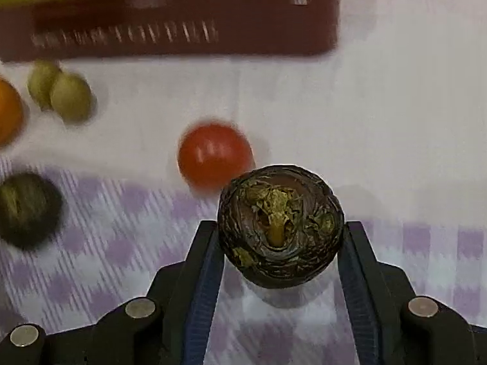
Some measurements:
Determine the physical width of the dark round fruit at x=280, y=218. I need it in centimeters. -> 3.6 centimeters.
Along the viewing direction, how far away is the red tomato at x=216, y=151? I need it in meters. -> 0.153 meters.
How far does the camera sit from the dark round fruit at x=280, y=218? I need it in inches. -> 4.2 inches.
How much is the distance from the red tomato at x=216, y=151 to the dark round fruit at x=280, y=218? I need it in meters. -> 0.055 meters.
